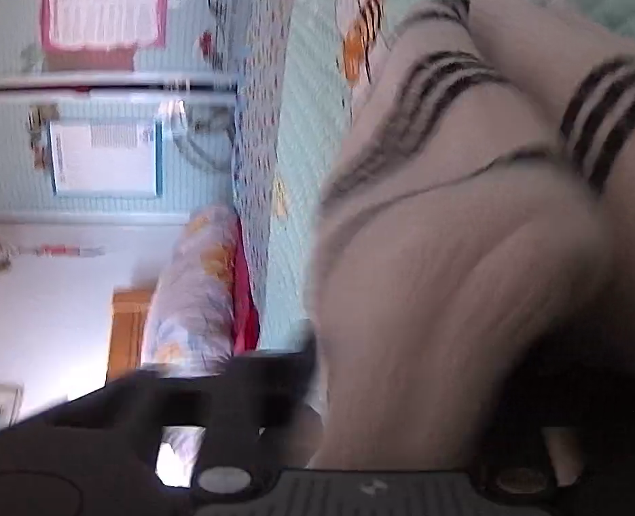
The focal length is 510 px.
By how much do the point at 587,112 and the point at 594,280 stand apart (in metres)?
0.037

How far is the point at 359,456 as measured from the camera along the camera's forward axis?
7.9 cm

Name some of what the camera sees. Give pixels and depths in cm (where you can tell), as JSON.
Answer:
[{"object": "white wardrobe", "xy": [104, 42], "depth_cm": 207.4}, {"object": "sweater", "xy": [443, 191]}, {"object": "floral bolster", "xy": [199, 286], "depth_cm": 140.2}]

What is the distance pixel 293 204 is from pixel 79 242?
206.9 cm

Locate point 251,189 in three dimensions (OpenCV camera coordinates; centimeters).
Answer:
(-18.3, -18.5, 138.0)

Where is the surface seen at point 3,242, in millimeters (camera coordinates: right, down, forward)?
(-1672, -46, 2318)

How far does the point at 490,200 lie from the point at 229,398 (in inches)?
2.11

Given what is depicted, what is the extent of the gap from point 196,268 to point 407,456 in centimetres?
144.2

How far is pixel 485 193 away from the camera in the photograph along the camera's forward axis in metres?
0.077

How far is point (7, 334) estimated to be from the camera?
1863 mm

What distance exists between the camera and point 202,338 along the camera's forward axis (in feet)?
4.101

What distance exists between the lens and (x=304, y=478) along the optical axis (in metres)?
0.061

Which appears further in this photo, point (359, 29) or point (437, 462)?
point (359, 29)

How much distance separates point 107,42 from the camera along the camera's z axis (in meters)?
2.076

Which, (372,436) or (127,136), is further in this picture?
(127,136)

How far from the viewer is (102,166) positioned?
2.440 m

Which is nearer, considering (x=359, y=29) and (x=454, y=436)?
(x=454, y=436)

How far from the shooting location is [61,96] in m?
2.176
